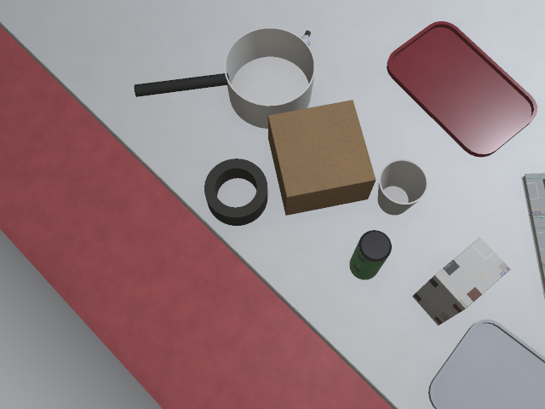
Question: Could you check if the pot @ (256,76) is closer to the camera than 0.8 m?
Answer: Nope

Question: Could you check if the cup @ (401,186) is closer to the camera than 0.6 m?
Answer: Nope

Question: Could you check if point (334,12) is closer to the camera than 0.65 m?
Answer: Nope

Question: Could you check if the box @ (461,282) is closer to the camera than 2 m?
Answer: Yep

